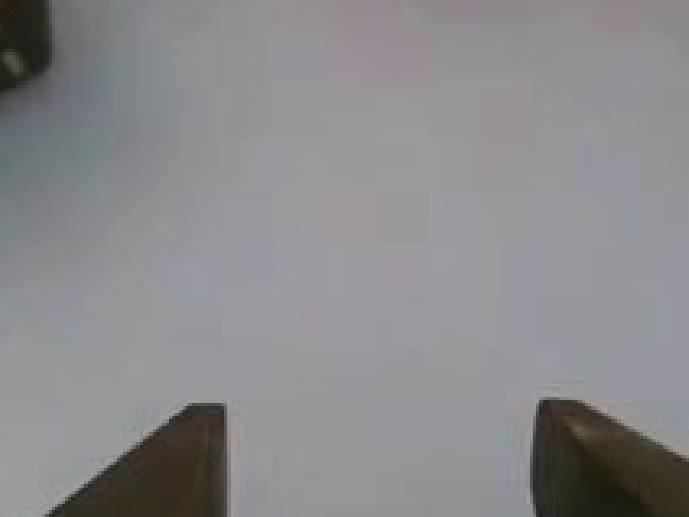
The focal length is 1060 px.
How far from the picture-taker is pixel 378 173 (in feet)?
0.723

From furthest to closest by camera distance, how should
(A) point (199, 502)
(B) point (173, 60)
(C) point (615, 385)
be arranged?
(B) point (173, 60)
(C) point (615, 385)
(A) point (199, 502)

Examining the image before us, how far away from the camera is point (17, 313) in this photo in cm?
21.1

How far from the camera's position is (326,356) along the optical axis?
20.6 centimetres

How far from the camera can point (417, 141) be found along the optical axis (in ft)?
0.731

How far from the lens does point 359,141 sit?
223 mm

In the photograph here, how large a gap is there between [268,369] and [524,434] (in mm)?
50

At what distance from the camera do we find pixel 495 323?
207 millimetres

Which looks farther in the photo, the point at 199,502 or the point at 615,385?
the point at 615,385

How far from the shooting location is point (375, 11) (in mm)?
235

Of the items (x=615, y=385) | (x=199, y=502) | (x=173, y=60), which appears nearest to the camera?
(x=199, y=502)

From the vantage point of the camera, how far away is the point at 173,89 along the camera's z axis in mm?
229

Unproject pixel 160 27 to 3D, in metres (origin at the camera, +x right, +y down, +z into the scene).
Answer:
(-0.042, -0.052, 0.236)

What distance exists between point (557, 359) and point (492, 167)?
4.2 centimetres

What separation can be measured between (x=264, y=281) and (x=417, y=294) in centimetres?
3.1

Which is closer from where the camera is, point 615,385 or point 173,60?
point 615,385

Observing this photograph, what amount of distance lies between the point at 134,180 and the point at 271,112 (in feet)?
0.107

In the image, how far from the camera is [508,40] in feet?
0.758

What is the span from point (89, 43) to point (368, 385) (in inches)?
3.96

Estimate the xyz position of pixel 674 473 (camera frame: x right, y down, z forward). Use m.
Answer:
(0.027, 0.018, 0.089)

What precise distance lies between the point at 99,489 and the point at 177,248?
13.6 cm

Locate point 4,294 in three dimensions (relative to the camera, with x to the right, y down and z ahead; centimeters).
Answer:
(-7.0, 0.7, 21.3)
